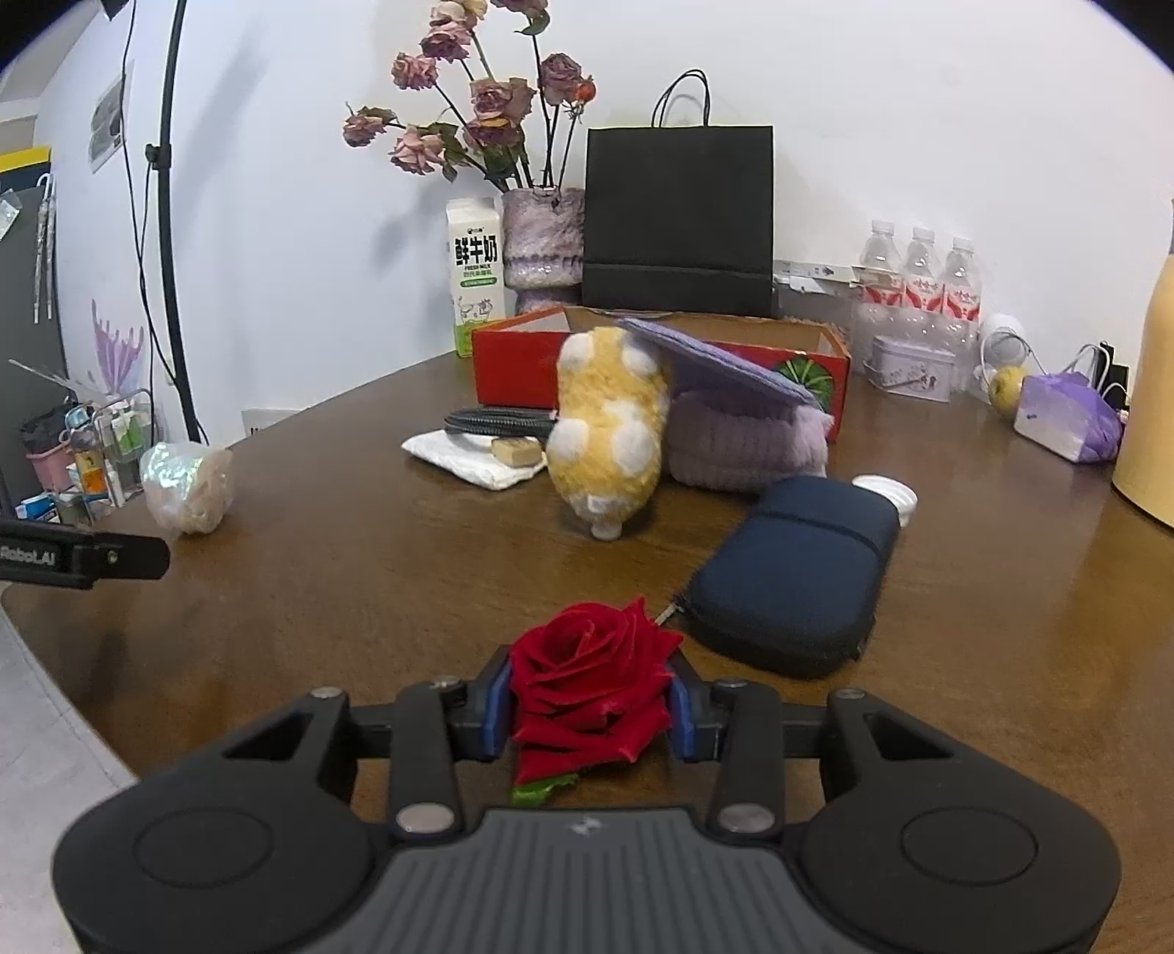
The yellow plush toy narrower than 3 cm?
no
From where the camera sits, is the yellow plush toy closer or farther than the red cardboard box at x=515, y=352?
closer
